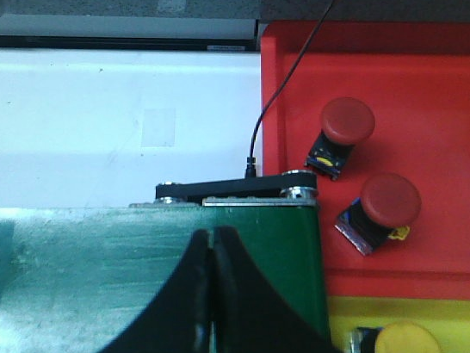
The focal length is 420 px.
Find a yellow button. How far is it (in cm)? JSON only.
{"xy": [405, 341], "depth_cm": 24.1}
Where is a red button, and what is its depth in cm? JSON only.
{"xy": [347, 117], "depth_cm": 30.4}
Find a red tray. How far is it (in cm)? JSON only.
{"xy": [422, 74], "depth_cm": 40.7}
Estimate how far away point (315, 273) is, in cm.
26.3
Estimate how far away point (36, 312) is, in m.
0.258
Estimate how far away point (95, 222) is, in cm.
28.0
